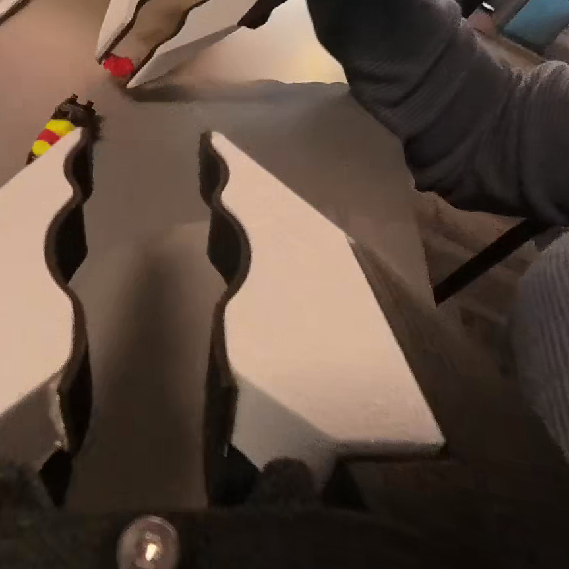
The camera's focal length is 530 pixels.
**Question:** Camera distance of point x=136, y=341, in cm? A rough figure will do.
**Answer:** I'd say 19 centimetres.

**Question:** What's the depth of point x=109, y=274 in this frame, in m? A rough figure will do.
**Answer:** Somewhere near 0.20 metres.

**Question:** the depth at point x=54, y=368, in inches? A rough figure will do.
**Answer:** Estimated at 3 inches.

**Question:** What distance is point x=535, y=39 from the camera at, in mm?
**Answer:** The depth is 4310 millimetres.

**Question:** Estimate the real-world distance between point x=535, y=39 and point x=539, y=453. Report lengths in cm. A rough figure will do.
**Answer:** My estimate is 498 centimetres.

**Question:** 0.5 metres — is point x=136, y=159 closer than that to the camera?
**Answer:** Yes.

